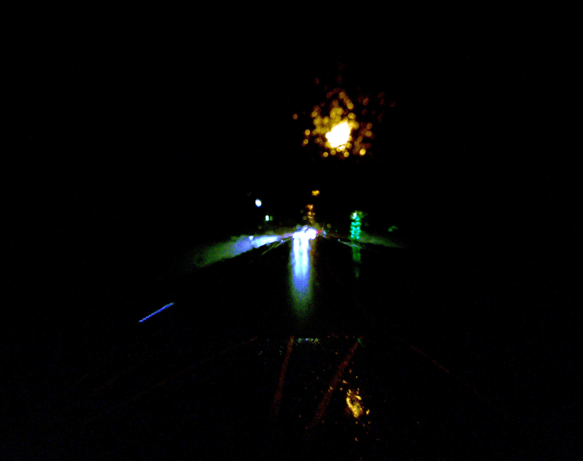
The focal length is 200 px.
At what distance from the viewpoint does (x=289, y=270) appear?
28.6 ft

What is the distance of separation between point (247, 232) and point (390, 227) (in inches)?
413

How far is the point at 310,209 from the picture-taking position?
3277cm

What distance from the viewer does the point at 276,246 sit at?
21.5 meters

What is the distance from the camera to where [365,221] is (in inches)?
820

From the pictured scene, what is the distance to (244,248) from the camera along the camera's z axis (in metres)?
14.1

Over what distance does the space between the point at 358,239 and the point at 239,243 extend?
47.9ft

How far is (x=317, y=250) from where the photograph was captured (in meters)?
15.7

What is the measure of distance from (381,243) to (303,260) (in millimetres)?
8018

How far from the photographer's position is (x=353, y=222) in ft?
83.7

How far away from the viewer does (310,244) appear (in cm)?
2308

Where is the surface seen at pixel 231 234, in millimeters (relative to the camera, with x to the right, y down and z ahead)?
(-3548, 94, 11924)

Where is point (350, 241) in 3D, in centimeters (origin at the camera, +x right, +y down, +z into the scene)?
(639, 97, 2251)

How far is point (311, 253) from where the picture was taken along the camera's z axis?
1458 cm

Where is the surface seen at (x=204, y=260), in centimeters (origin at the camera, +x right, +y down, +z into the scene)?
(-354, 111, 818)

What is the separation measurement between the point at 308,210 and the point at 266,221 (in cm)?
1500
